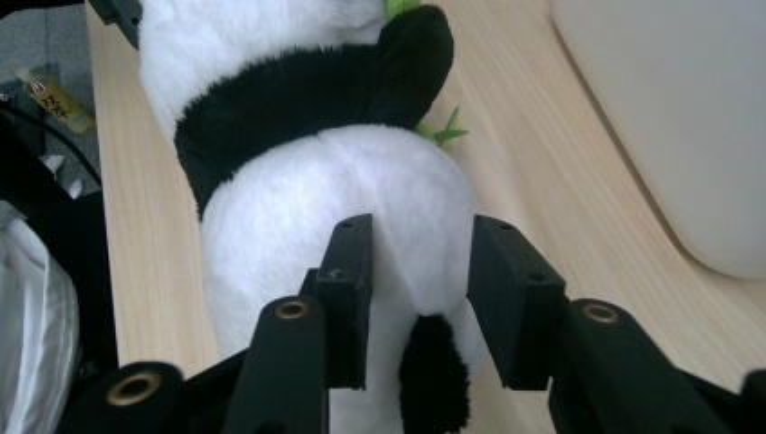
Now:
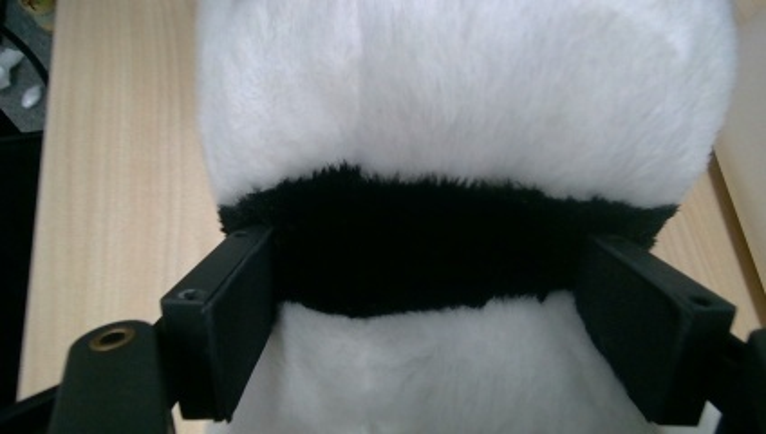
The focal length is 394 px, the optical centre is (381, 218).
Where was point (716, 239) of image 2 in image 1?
[589, 122]
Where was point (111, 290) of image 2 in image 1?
[158, 242]
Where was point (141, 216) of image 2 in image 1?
[170, 194]
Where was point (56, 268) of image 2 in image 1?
[122, 236]
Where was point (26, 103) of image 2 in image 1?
[72, 195]
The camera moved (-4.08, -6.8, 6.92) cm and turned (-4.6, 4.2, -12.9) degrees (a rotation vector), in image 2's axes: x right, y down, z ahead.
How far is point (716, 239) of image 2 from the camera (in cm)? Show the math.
Same point in image 1: (589, 122)
Lens distortion: small
With the camera's turn undone = (589, 122) rotated by (4.6, -4.2, 12.9) degrees = (576, 138)
Parallax in x = 576 - 716 = -140 px
Pixels from centre = 576 - 381 = 195 px
Depth = (focal length * move right - pixels from centre * move ahead) / parallax = (394 * (-4.08) - 195 * 6.92) / (-140) = (-1607.52 - 1349.4) / (-140) = -2956.92 / (-140) = 21.1 cm
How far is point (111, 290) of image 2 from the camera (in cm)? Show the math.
Same point in image 1: (158, 242)
Lens distortion: small
With the camera's turn undone = (158, 242) rotated by (4.6, -4.2, 12.9) degrees = (121, 155)
Parallax in y = 155 - 290 = -135 px
Pixels from centre = 155 - 218 = -63 px
Depth = (focal length * move down - pixels from centre * move ahead) / parallax = (394 * (-6.8) - (-63) * 6.92) / (-135) = (-2679.2 - (-435.96)) / (-135) = -2243.24 / (-135) = 16.6 cm
